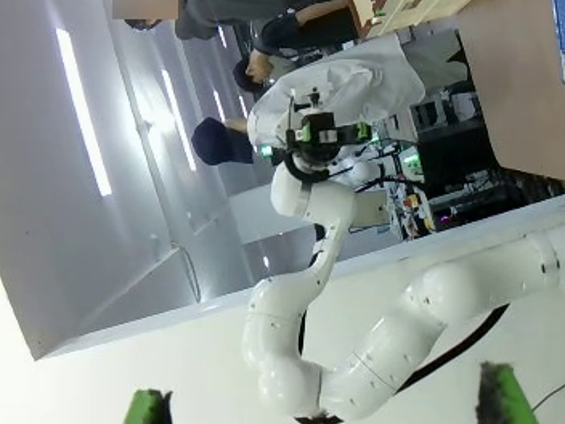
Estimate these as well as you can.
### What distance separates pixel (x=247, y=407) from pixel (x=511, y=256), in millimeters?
roughly 1349 mm

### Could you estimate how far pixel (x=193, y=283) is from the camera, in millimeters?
roughly 4686 mm

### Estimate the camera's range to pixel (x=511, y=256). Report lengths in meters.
roughly 0.986 m

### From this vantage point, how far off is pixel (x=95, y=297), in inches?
roughly 121.6 in

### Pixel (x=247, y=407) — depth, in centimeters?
roughly 204.2 cm

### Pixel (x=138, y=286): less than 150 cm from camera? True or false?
false

